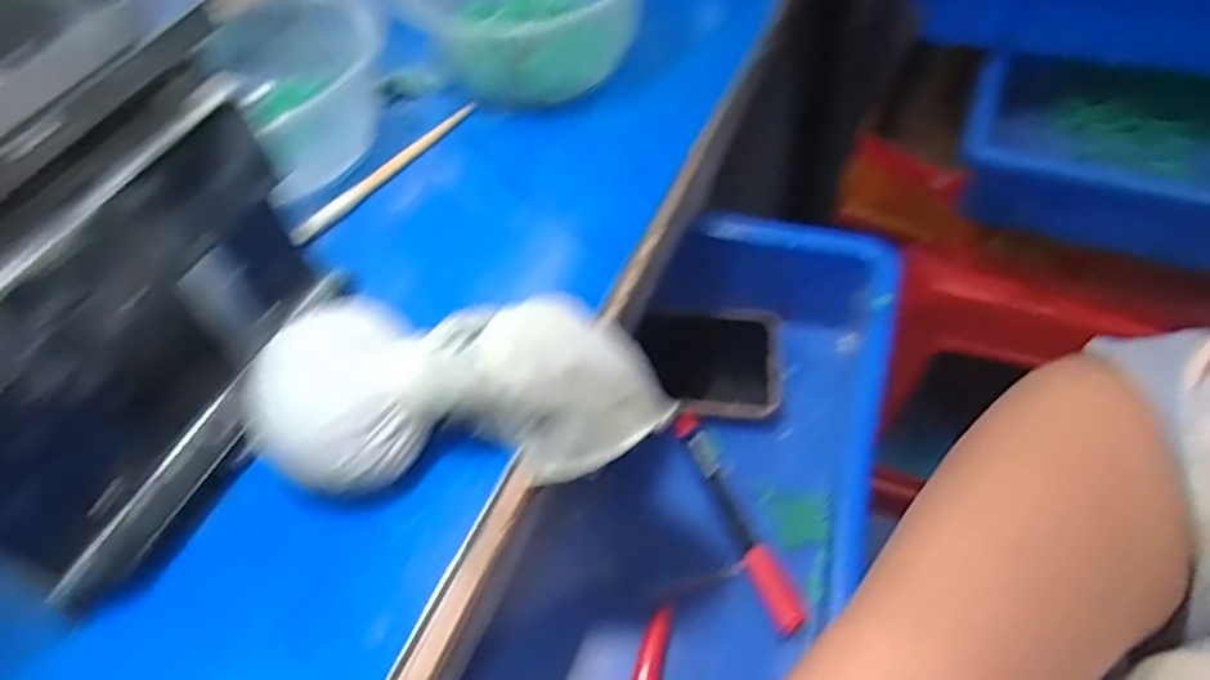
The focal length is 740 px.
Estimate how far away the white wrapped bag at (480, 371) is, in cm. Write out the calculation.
Edges: (243, 398), (674, 400)
Actual size across the view ≈ 15.7 cm
Size in pixels = √((674 − 243)² + (400 − 398)²) = 431 px
Distance = focal length × actual size ÷ size in pixels = 740 × 15.7 ÷ 431 = 27.0 cm
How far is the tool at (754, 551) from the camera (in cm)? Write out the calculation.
Edges: (681, 414), (798, 630)
Actual size across the view ≈ 12.9 cm
Size in pixels = √((798 − 681)² + (630 − 414)²) = 246 px
Distance = focal length × actual size ÷ size in pixels = 740 × 12.9 ÷ 246 = 38.8 cm
